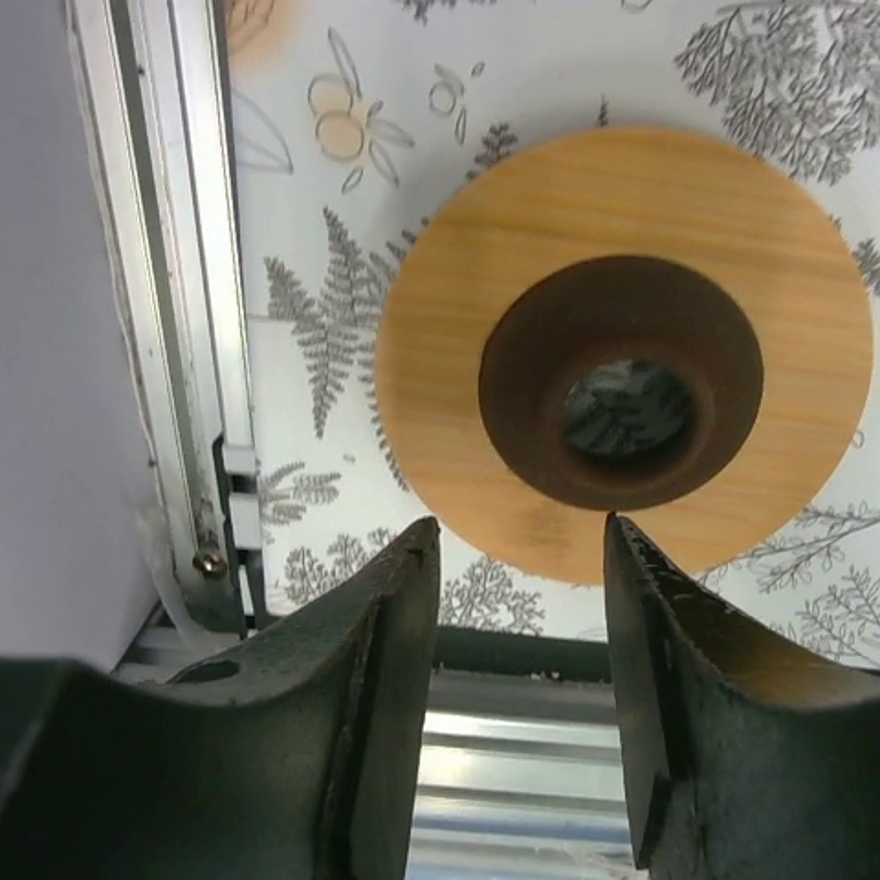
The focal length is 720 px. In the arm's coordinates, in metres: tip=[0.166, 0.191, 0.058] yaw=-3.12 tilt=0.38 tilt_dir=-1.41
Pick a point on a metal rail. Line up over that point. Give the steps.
Metal rail: pixel (153, 330)
Going straight down, the gripper lands at: (528, 463)
Error right in the image: about -0.127 m
Error up in the image: about 0.011 m
Image right, in the arm's axes = (cos(yaw), sin(yaw)) = (cos(-3.12), sin(-3.12)) = (-1.000, -0.022)
Image up, in the arm's axes = (-sin(yaw), cos(yaw)) = (0.022, -1.000)
Move = error right * image right + error up * image up = -0.127 * (-1.000, -0.022) + 0.011 * (0.022, -1.000) = (0.127, -0.008) m
Target = tip + move = (0.166, 0.191) + (0.127, -0.008) = (0.293, 0.183) m
Distance to move = sqrt(0.127^2 + (-0.008)^2) = 0.127 m
Lined up already (within 0.02 m)? 0.127 >= 0.02, so no
